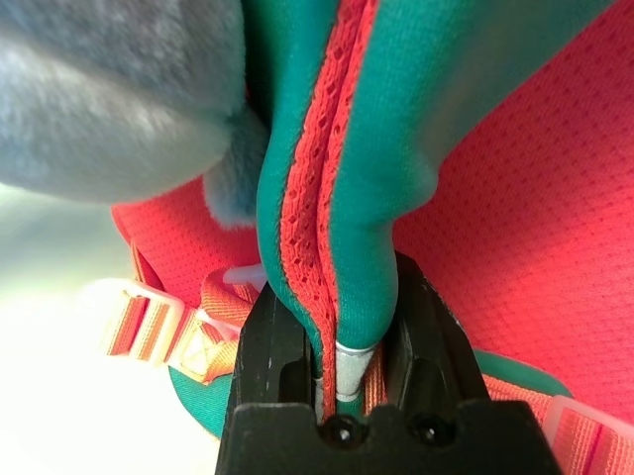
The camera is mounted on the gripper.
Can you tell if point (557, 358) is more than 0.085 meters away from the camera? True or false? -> true
